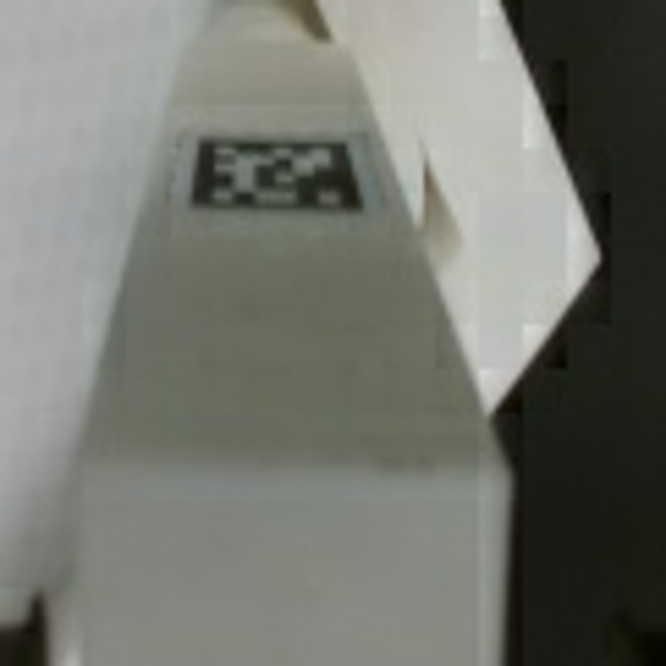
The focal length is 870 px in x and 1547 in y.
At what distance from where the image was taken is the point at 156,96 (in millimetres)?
183

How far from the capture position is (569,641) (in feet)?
0.73

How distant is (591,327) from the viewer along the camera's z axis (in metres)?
0.21

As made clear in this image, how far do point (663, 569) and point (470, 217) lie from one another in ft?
0.30

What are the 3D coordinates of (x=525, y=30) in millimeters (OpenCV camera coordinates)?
(42, -37, 192)

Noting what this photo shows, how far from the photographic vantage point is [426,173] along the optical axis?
165 millimetres

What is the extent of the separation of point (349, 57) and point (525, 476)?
85 mm

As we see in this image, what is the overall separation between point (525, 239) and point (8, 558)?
12.2 centimetres

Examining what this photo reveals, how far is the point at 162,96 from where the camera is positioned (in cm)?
18.3

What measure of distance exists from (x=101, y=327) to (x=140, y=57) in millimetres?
36

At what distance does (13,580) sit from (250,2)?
93mm

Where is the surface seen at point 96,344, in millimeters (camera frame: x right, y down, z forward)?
(-53, 1, 192)

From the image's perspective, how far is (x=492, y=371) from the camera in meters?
0.17

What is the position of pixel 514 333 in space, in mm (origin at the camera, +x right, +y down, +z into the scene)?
(35, 0, 173)

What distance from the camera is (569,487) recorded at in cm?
21.5

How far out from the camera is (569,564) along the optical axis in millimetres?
219

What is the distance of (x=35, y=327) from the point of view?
18.9 cm

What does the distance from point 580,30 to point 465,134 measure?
1.80 inches
